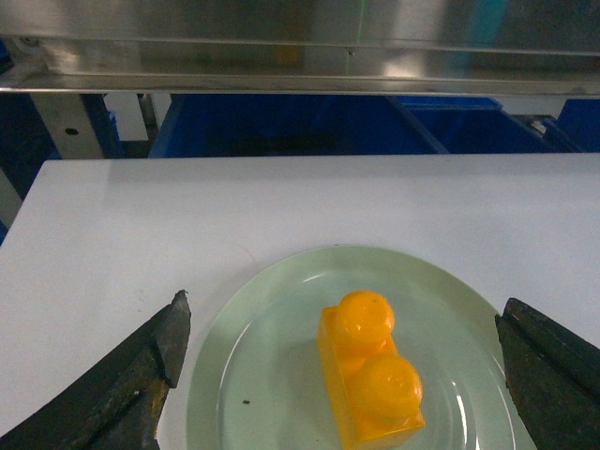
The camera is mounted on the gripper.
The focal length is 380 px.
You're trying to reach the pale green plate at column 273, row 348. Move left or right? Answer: left
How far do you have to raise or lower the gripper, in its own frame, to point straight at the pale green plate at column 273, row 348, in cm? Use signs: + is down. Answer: 9.1
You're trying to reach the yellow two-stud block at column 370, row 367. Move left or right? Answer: right
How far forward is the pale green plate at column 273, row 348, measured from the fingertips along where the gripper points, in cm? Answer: 7.6
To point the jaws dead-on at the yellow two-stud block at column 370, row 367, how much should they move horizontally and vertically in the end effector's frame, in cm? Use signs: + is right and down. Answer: 1.5, 5.5
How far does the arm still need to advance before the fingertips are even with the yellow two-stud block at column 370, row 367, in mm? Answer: 32
